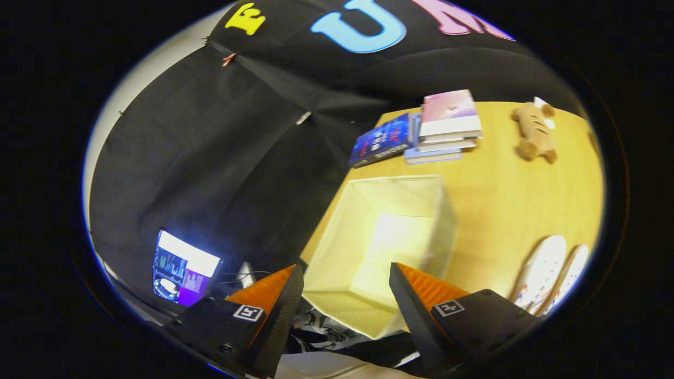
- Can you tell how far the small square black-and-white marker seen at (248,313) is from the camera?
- I'd say 2.3 inches.
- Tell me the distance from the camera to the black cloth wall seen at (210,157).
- 29.8 inches or so.
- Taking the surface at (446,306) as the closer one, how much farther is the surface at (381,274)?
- Around 11.9 inches deeper.
